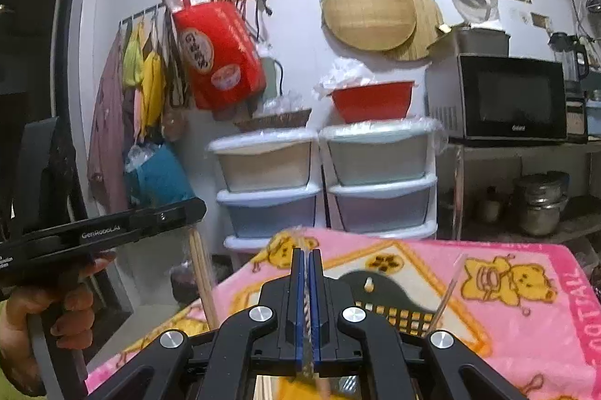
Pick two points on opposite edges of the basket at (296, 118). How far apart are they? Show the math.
Actual span ≈ 22.8 cm
Edges: (237, 128), (308, 117)
Apparent span = √((308 − 237)² + (128 − 117)²) = 72 px
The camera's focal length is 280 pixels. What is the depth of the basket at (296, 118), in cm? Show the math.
Distance = focal length × actual span ÷ apparent span = 280 × 22.8 ÷ 72 = 88.7 cm
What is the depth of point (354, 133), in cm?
75.9
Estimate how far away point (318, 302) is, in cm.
9.0
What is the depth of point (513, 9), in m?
0.894
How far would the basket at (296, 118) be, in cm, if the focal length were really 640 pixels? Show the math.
Distance = focal length × actual span ÷ apparent span = 640 × 22.8 ÷ 72 = 202.7 cm
